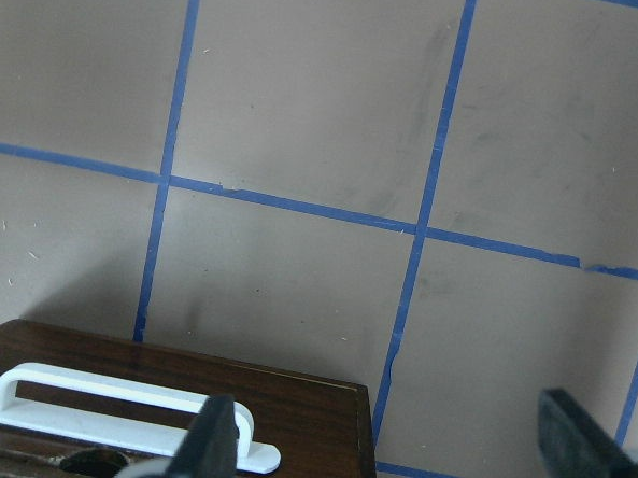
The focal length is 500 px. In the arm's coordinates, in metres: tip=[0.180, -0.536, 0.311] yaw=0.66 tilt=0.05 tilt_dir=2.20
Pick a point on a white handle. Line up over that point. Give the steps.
White handle: at (156, 439)
Where the gripper would land: (362, 265)
Gap right in the picture ≈ -0.137 m
Gap up in the picture ≈ -0.089 m
Picture right, in the arm's axes = (cos(yaw), sin(yaw)) = (cos(0.66), sin(0.66)) = (0.790, 0.613)
Picture up, in the arm's axes = (-sin(yaw), cos(yaw)) = (-0.613, 0.790)
Move = gap right × picture right + gap up × picture up = -0.137 × (0.790, 0.613) + (-0.089) × (-0.613, 0.790) = (-0.054, -0.154) m
New position = tip + move = (0.180, -0.536) + (-0.054, -0.154) = (0.126, -0.690) m
Distance to move = √((-0.054)² + (-0.154)²) = 0.163 m
Lined up before the move (within 0.02 m)? 0.163 ≥ 0.02, so no
